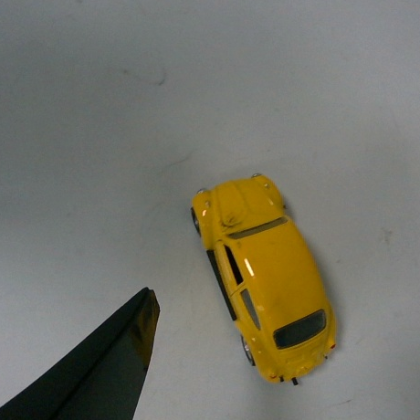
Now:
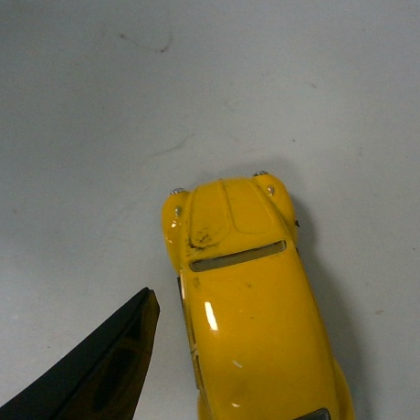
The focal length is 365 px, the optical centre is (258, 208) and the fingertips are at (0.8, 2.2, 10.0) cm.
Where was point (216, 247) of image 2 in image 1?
[241, 225]
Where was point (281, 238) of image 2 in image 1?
[281, 216]
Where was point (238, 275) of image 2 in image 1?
[264, 238]
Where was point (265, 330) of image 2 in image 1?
[285, 270]
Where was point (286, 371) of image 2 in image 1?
[301, 292]
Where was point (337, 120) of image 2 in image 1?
[296, 134]
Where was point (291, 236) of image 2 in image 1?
[284, 214]
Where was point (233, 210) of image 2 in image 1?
[246, 200]
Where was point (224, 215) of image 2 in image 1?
[241, 204]
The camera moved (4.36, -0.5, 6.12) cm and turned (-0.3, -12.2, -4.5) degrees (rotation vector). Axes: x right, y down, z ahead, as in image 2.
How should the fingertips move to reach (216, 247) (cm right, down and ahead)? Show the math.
In image 1: (241, 225)
Lens distortion: small
Without the rotation = (241, 225) rotated by (0.3, 12.2, 4.5) degrees = (318, 225)
Shift in x = 318 - 216 = 102 px
Pixels from centre = 318 - 258 = 60 px
Depth = (focal length * move right - pixels from centre * move ahead) / shift = (365 * 4.36 - 60 * 6.12) / 102 = (1591.4 - 367.2) / 102 = 1224.2 / 102 = 12.0 cm
Right of the camera = (x - centre x) * depth / focal length = (216 - 258) * 12.0 / 365 = -1.4 cm
Down from the camera = (y - centre y) * depth / focal length = (247 - 208) * 12.0 / 365 = 1.3 cm
From the fingertips = (right, down, depth) - fingertips = (-1.4, 1.3, 12.0) - (0.8, 2.2, 10.0) = (-2.2, -0.9, 2.0) cm
Between the fingers? no
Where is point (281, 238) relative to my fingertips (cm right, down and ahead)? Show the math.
In image 1: (281, 216)
Lens distortion: small
Without the rotation = (281, 216) rotated by (0.3, 12.2, 4.5) degrees = (361, 219)
Shift in x = 361 - 281 = 80 px
Pixels from centre = 361 - 258 = 103 px
Depth = (focal length * move right - pixels from centre * move ahead) / shift = (365 * 4.36 - 103 * 6.12) / 80 = (1591.4 - 630.36) / 80 = 961.04 / 80 = 12.0 cm
Right of the camera = (x - centre x) * depth / focal length = (281 - 258) * 12.0 / 365 = 0.8 cm
Down from the camera = (y - centre y) * depth / focal length = (238 - 208) * 12.0 / 365 = 1.0 cm
From the fingertips = (right, down, depth) - fingertips = (0.8, 1.0, 12.0) - (0.8, 2.2, 10.0) = (0.0, -1.2, 2.0) cm
Between the fingers? no
